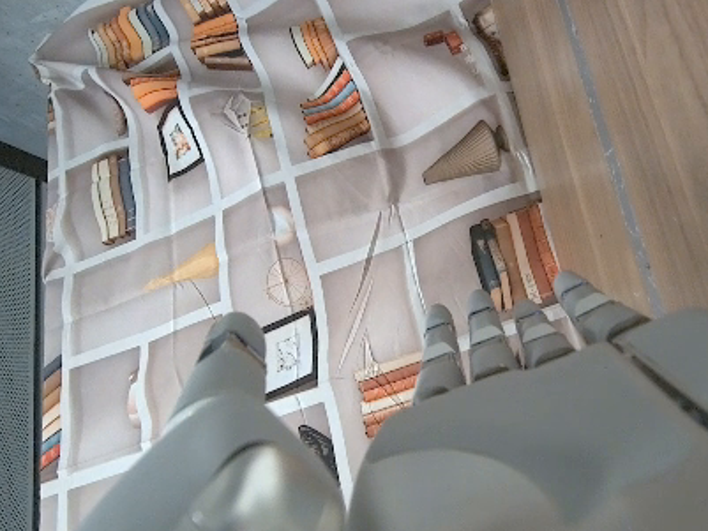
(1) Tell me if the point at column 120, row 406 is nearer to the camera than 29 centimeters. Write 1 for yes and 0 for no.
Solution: 0
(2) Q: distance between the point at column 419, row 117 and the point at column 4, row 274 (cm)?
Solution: It's about 142.0 centimeters.
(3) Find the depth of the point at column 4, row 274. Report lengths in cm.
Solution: Maybe 142.8 centimeters.
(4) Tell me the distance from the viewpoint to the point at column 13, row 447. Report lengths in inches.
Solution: The camera is 52.2 inches from the point at column 13, row 447.
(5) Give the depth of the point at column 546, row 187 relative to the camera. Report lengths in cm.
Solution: The point at column 546, row 187 sits about 46.7 centimeters away.
